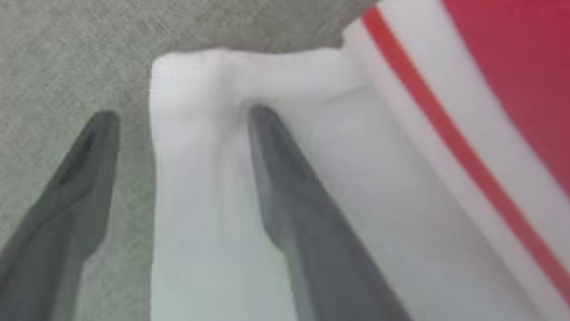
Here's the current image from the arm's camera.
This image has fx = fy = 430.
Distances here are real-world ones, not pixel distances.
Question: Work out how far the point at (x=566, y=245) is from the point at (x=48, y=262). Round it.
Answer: 4 inches.

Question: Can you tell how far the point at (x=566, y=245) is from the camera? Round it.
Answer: 3 inches.

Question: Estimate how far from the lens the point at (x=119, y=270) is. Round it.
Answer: 5 inches.

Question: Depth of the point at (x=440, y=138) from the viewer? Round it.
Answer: 3 inches.

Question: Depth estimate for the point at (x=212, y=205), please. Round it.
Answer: 4 inches.

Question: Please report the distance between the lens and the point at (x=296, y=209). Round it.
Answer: 3 inches.

